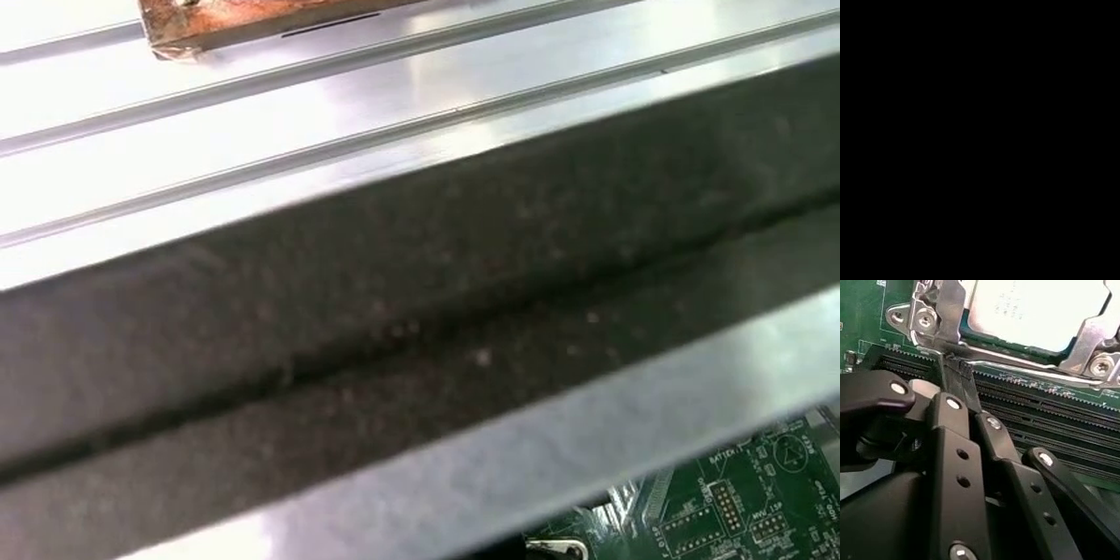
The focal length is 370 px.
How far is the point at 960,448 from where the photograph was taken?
96mm

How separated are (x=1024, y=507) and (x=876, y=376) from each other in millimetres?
56

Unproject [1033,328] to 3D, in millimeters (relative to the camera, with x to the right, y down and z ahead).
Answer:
(19, -33, 137)

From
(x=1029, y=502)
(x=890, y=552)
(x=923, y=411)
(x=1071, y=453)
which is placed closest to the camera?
(x=890, y=552)

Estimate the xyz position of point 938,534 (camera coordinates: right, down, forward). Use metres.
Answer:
(-0.007, 0.020, 0.067)

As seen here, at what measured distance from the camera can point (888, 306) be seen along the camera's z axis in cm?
14.4

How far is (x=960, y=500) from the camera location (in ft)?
0.26

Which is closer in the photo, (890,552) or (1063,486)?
(890,552)

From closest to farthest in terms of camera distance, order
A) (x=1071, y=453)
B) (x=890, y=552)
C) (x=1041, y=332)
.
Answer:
1. (x=890, y=552)
2. (x=1041, y=332)
3. (x=1071, y=453)

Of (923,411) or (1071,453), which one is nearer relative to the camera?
(923,411)

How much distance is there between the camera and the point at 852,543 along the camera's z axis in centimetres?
6.4

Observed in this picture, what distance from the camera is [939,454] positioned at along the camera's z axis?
3.53 inches

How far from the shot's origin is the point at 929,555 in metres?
0.06

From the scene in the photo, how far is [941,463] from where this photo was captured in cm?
8.6

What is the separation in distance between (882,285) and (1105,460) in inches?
4.92

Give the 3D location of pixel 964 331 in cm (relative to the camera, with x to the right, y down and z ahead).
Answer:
(-0.6, -3.5, 14.3)

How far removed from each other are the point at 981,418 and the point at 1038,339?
0.129 feet

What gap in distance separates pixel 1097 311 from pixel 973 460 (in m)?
0.07

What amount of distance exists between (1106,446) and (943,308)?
3.77 inches

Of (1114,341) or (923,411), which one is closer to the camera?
(923,411)

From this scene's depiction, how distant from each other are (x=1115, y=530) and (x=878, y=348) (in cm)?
11.1

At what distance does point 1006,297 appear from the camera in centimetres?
13.1

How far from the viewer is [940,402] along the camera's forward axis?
11.3cm
